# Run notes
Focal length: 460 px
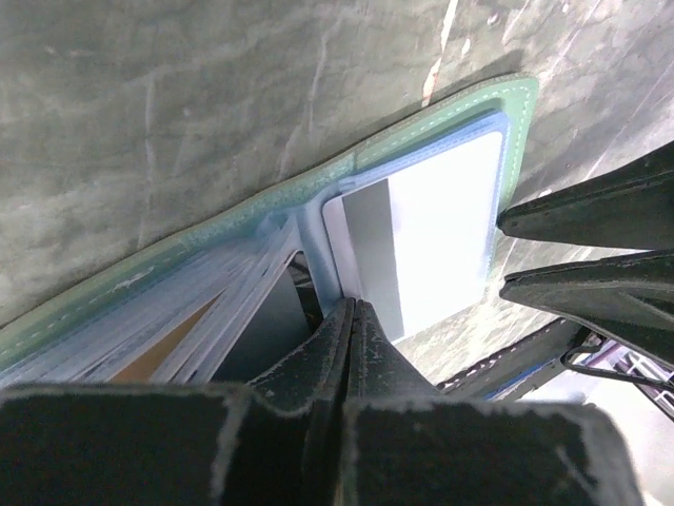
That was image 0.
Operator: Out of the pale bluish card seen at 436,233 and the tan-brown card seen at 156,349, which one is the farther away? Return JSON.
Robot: {"value": "pale bluish card"}
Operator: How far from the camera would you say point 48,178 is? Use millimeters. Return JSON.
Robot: {"value_mm": 82}
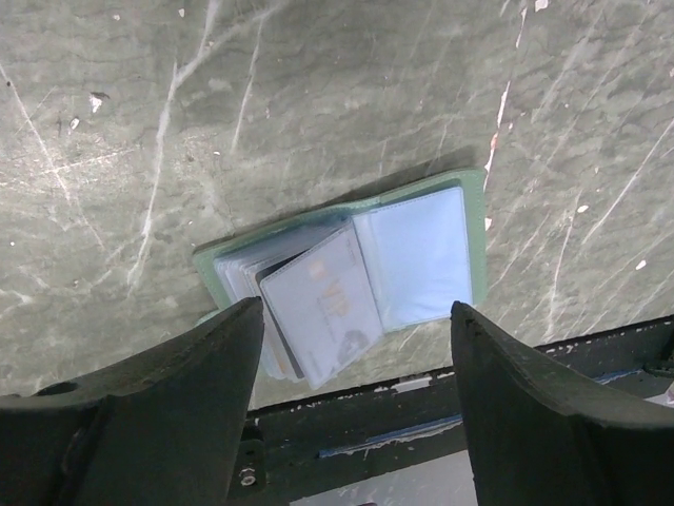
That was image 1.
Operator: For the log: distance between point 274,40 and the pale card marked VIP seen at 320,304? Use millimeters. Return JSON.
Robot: {"value_mm": 129}
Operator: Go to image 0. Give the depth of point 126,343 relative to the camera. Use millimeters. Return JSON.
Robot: {"value_mm": 97}
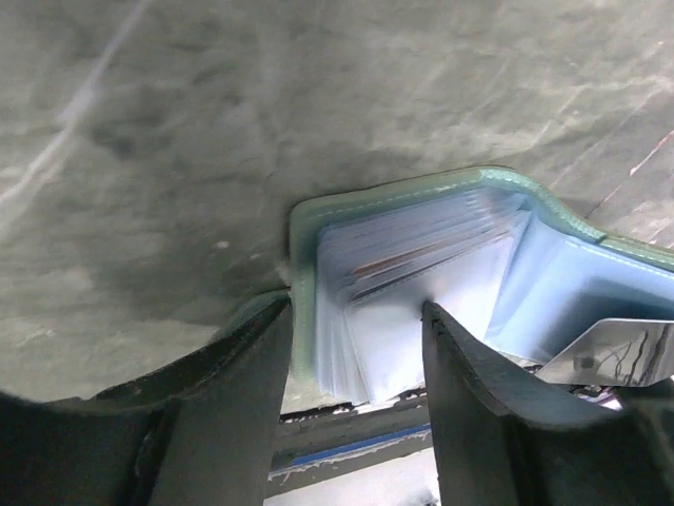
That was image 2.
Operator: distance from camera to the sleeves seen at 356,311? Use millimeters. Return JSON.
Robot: {"value_mm": 137}
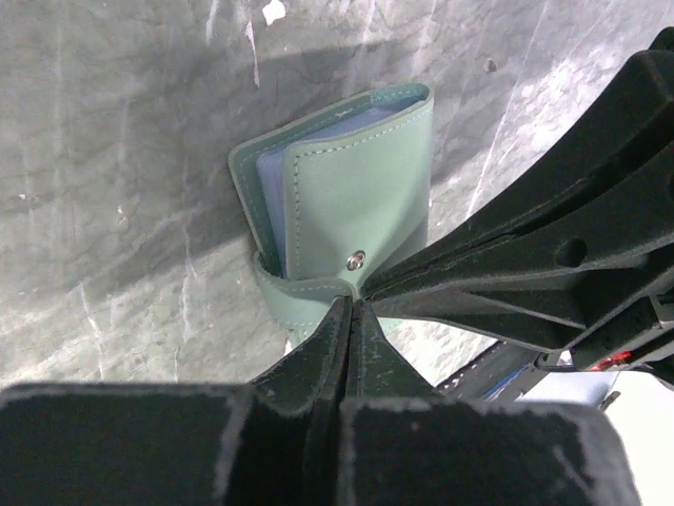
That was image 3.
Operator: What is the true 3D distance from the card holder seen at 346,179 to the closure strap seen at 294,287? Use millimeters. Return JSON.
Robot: {"value_mm": 40}
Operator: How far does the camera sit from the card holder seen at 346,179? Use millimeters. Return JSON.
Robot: {"value_mm": 142}
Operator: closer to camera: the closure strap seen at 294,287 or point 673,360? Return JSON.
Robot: {"value": "closure strap seen at 294,287"}
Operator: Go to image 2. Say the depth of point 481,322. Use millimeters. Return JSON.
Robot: {"value_mm": 169}
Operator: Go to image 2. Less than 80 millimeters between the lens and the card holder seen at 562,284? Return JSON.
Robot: {"value": false}
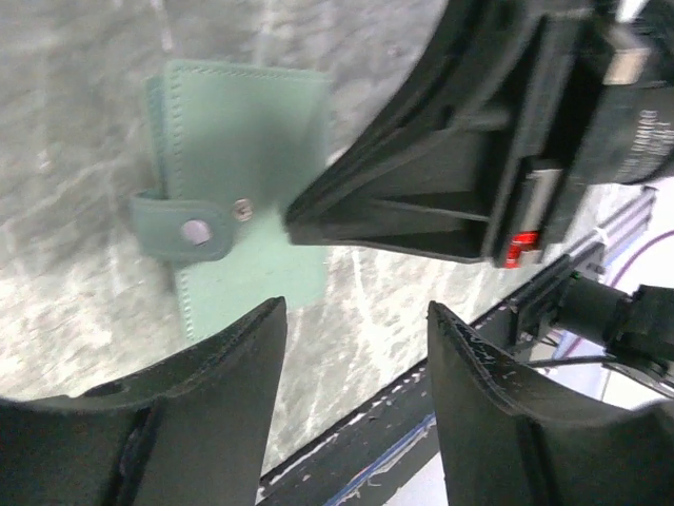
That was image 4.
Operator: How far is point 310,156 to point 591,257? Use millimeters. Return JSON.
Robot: {"value_mm": 450}
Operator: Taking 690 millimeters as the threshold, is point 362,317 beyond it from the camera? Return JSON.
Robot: {"value": false}
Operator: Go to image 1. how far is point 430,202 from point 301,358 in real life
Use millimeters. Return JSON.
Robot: {"value_mm": 112}
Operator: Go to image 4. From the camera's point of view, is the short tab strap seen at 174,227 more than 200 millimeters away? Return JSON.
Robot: {"value": false}
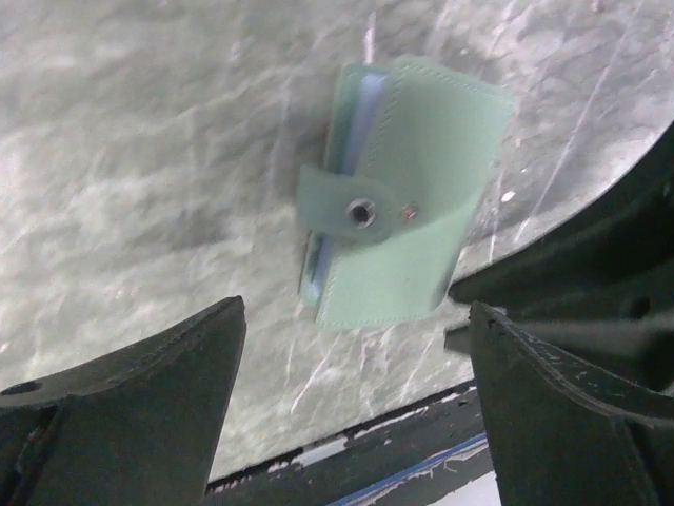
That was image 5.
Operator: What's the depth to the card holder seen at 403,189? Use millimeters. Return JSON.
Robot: {"value_mm": 164}
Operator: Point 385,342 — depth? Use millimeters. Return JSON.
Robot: {"value_mm": 247}
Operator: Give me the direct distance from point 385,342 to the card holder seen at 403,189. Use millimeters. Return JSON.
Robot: {"value_mm": 110}
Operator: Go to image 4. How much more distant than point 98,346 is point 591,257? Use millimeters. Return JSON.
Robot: {"value_mm": 324}
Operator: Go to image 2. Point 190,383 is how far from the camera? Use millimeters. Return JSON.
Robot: {"value_mm": 82}
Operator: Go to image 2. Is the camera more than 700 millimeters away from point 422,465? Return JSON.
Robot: {"value": false}
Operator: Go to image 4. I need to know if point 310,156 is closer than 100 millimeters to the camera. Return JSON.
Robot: {"value": false}
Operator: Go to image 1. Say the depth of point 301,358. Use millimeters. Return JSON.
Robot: {"value_mm": 258}
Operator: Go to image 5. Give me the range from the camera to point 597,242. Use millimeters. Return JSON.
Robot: {"value_mm": 165}
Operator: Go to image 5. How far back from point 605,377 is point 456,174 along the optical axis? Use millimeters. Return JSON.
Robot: {"value_mm": 91}
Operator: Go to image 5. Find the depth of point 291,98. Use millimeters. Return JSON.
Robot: {"value_mm": 164}
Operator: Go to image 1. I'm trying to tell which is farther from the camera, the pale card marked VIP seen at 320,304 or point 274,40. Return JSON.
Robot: {"value": "pale card marked VIP seen at 320,304"}
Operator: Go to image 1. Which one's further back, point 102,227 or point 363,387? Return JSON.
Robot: {"value": "point 363,387"}
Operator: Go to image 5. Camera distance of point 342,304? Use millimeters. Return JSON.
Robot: {"value_mm": 179}
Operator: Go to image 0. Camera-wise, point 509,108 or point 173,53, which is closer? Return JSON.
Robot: {"value": "point 173,53"}
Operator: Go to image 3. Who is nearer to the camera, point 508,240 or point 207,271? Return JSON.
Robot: {"value": "point 508,240"}
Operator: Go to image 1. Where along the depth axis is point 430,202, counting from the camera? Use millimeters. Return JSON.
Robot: {"value_mm": 240}
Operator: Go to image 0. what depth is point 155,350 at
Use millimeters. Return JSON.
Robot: {"value_mm": 97}
